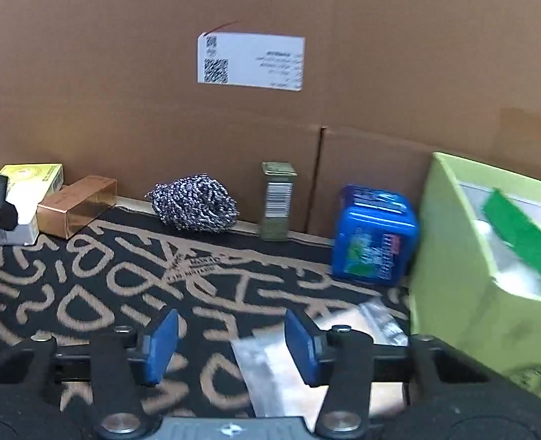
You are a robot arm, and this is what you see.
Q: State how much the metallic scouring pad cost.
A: I can't tell what the scouring pad cost from this photo.
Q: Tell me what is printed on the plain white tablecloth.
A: The cloth isn't plain white; it is black with a light beige pattern of shapes and lettering.
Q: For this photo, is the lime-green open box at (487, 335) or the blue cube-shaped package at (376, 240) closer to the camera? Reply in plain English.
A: That would be the lime-green open box.
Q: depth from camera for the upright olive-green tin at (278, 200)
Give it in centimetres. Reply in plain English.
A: Maybe 28.6 cm.
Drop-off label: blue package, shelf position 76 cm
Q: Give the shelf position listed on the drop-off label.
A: The listed shelf position is 76 cm.
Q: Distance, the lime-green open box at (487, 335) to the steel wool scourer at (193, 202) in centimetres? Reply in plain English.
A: approx 22.3 cm
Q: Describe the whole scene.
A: Several small items, including boxes, a metallic scouring pad and a blue package, sit on a black patterned cloth in front of a cardboard backdrop. An open green box stands at the right, and a clear-and-white packet lies nearer the camera. Dark gripper parts with blue pads are visible along the bottom.
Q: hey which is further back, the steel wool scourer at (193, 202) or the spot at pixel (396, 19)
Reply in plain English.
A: I'd go with the steel wool scourer at (193, 202).
